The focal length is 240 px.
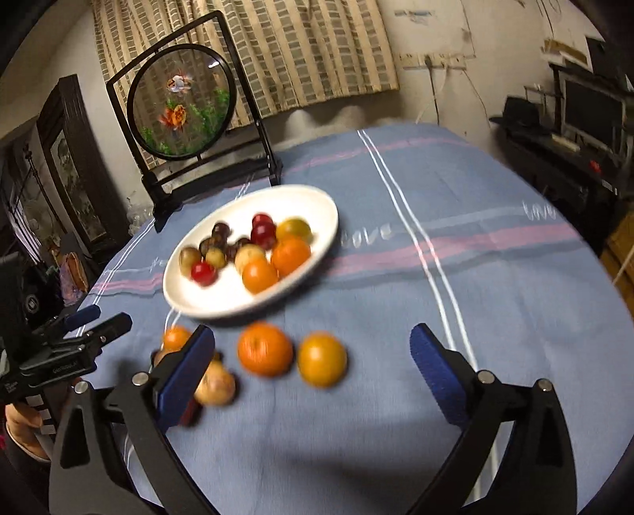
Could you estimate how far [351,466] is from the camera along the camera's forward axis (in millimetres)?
116

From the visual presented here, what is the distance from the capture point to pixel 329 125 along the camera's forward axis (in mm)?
1023

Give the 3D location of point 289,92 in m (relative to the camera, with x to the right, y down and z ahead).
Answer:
(-0.108, -0.748, 0.905)

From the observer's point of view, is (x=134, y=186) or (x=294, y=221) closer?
(x=294, y=221)

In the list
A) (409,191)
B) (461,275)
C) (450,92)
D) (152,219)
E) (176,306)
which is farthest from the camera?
(450,92)

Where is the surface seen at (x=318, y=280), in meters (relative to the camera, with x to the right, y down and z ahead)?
(0.005, 0.022, 0.254)

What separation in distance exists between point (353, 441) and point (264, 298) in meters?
0.141

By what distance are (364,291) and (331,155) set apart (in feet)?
1.264

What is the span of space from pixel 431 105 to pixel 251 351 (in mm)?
1197

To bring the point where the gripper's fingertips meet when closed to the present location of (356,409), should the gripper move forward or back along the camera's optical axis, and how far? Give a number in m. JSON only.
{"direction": "forward", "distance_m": 0.019}

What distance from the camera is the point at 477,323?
0.532 ft

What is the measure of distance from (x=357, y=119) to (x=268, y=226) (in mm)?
954

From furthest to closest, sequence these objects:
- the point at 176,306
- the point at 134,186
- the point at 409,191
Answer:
the point at 134,186 > the point at 409,191 > the point at 176,306

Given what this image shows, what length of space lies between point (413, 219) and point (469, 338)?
16.1 cm

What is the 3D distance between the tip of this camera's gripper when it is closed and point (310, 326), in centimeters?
8.8

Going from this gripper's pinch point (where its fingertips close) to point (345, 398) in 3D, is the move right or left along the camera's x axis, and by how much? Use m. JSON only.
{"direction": "right", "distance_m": 0.022}

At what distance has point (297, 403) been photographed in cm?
16.3

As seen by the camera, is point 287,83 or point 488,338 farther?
point 287,83

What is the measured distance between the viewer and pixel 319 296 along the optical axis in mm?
237

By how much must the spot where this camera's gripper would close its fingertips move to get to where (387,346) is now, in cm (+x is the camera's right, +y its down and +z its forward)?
(5.7, 3.3, 4.9)

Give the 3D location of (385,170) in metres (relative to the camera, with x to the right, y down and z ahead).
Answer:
(0.122, -0.151, 0.386)

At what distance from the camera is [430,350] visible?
86 mm

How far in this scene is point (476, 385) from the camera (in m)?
0.060

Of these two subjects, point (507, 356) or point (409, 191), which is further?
point (409, 191)

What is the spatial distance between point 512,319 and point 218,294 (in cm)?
31.0

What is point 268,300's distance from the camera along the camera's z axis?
8.80 inches

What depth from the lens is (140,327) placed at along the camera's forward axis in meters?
0.276
